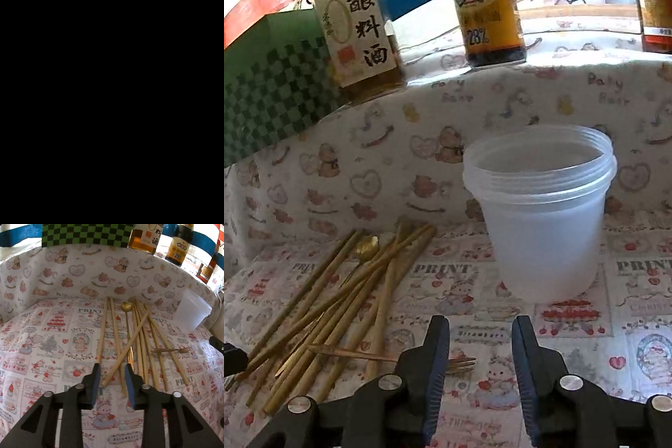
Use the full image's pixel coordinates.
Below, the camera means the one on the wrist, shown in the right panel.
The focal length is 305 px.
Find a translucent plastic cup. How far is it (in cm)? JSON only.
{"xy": [542, 214], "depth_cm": 16.0}
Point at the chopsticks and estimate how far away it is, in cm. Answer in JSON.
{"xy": [342, 299], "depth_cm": 25.5}
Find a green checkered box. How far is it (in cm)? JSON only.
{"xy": [272, 85], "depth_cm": 21.4}
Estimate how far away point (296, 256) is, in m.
0.343
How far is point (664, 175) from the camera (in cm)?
24.9
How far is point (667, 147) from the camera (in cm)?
23.1
